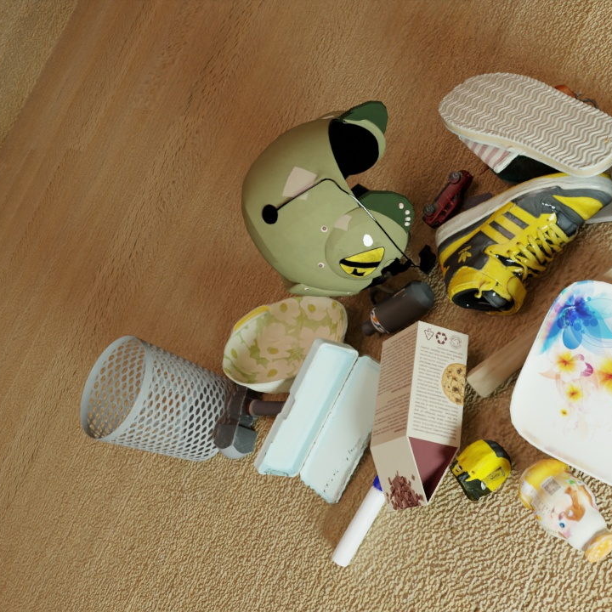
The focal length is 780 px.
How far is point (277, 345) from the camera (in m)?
1.082
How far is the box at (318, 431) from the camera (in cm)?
100.5
